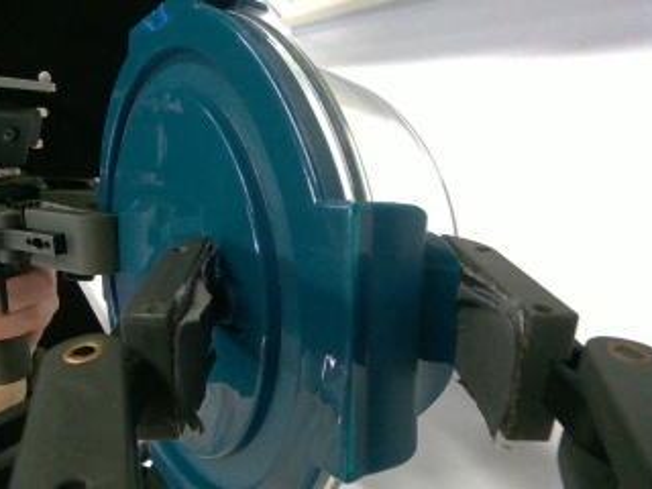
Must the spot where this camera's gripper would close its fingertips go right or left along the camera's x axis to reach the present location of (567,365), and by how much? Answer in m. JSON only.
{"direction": "right", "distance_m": 0.038}

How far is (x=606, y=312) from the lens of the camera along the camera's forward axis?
14.0cm

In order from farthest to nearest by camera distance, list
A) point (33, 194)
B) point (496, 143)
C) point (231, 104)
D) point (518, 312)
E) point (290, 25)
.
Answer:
1. point (290, 25)
2. point (33, 194)
3. point (496, 143)
4. point (231, 104)
5. point (518, 312)

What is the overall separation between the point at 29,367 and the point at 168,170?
0.633ft

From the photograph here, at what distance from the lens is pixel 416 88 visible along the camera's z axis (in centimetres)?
23.4

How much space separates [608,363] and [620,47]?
0.156 m

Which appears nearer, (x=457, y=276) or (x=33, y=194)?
(x=457, y=276)

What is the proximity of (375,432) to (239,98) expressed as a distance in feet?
0.228

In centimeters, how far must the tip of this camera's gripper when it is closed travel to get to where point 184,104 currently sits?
5.6

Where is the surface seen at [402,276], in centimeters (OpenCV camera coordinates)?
(1.3, 0.5, 7.7)

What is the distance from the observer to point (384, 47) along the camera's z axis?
0.267 metres

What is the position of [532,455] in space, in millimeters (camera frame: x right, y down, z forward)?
(61, 63, 137)

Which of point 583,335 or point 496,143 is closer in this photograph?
point 583,335

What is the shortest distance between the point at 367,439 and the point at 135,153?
5.10 inches

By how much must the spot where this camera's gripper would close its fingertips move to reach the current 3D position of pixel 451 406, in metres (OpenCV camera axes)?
(0.044, 0.049, 0.044)

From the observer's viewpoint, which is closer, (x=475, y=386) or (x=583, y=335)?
(x=475, y=386)

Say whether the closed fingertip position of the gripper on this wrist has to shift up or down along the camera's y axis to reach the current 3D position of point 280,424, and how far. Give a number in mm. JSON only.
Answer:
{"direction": "down", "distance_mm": 30}

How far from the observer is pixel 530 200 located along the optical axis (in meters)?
0.170

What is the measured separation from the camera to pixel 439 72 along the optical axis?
22.8 cm

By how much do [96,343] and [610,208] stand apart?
156mm

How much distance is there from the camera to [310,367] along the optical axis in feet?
0.262

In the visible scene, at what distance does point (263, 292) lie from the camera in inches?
3.35

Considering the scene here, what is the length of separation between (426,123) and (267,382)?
16.8cm

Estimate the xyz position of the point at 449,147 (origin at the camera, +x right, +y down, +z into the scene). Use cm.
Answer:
(5.5, -4.4, 20.4)

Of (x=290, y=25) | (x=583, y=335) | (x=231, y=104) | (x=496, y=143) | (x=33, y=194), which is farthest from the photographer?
(x=290, y=25)

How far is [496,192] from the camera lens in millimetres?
180

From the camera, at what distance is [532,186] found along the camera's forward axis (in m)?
0.171
